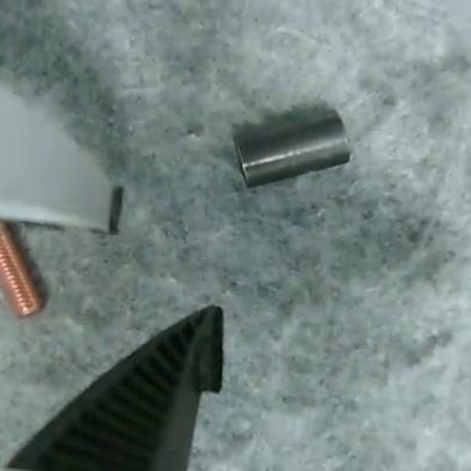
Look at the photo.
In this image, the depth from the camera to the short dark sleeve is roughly 6 inches.
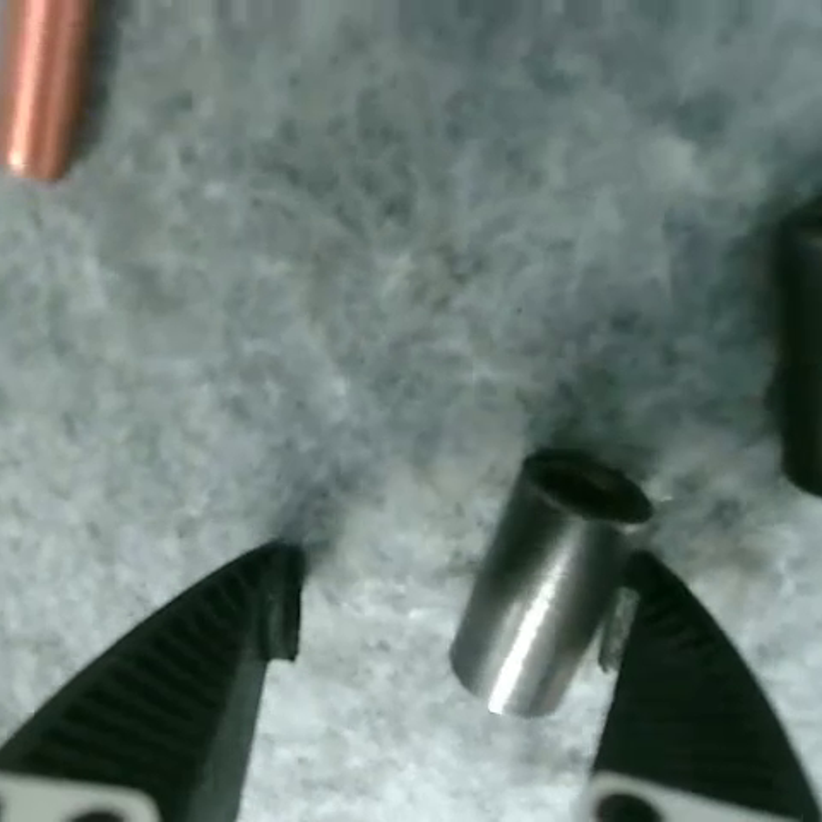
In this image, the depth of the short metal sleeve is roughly 4 inches.
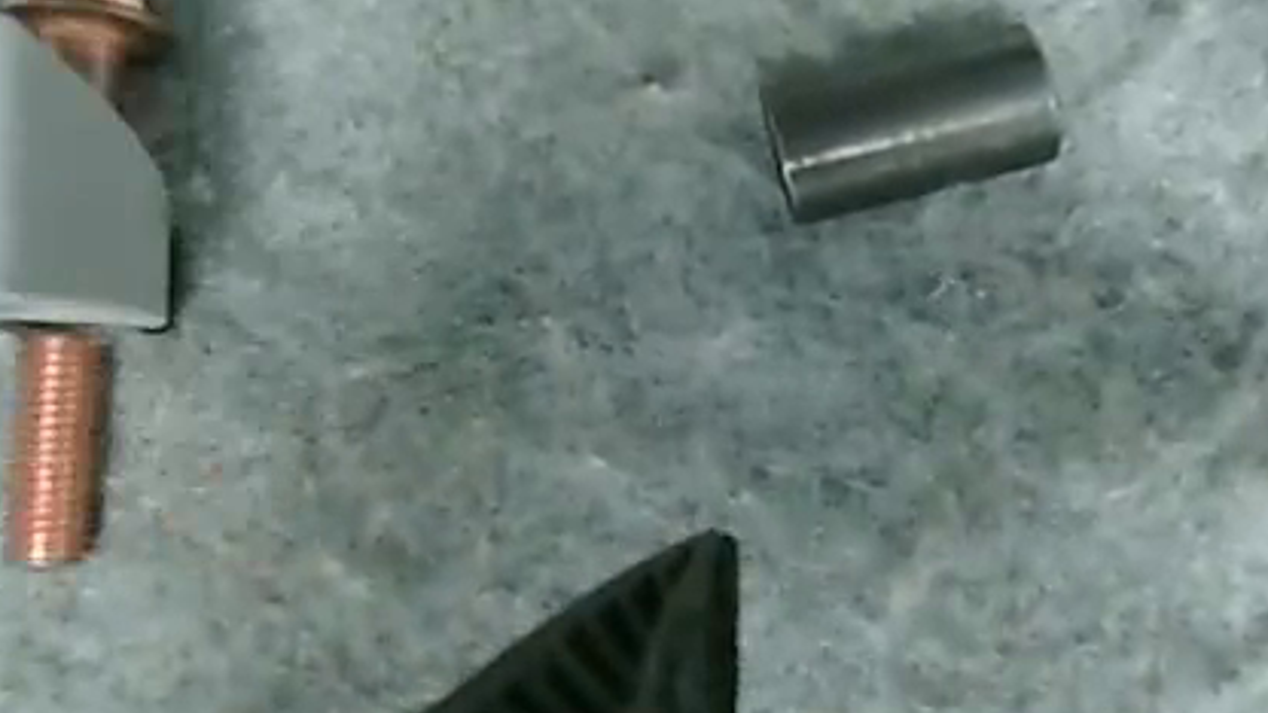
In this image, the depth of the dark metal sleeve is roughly 6 inches.
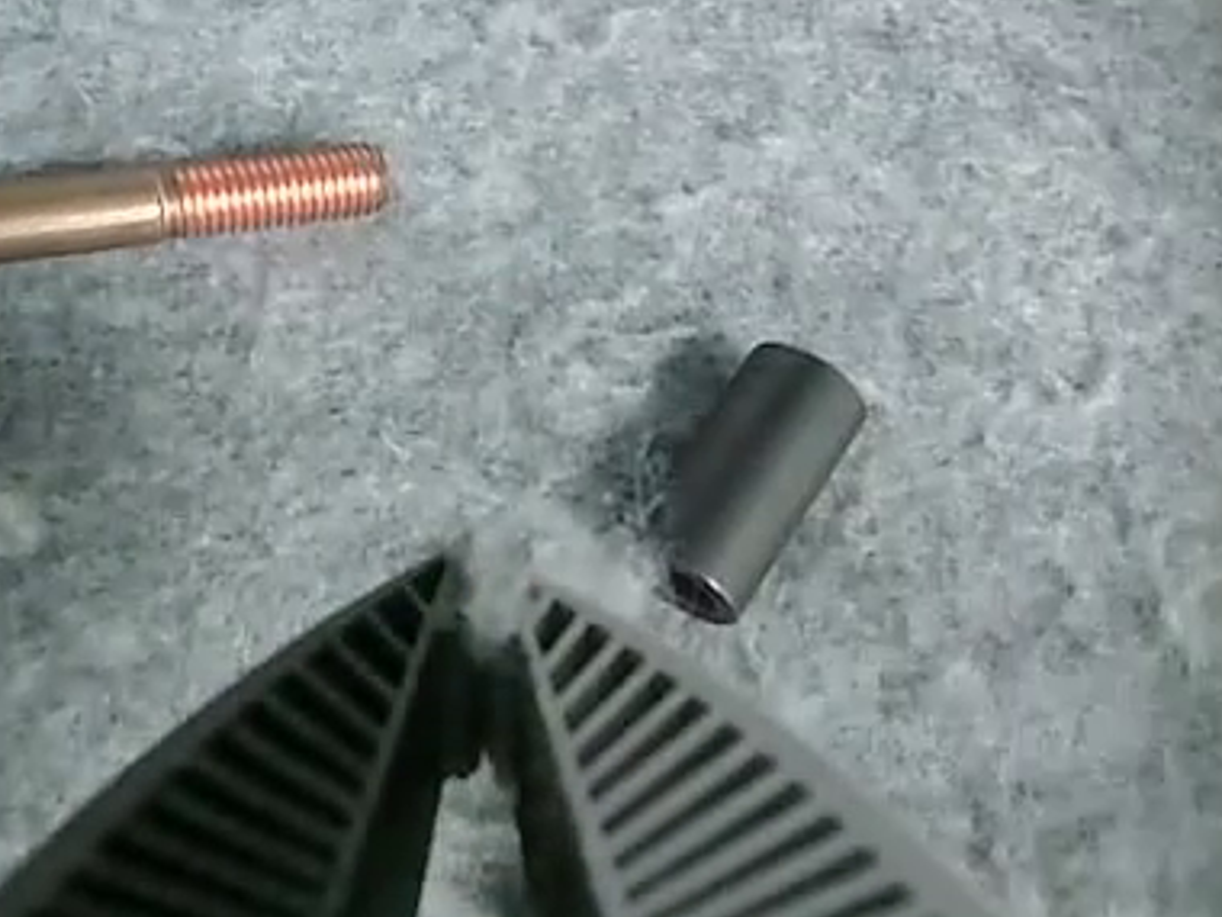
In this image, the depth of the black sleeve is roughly 7 inches.
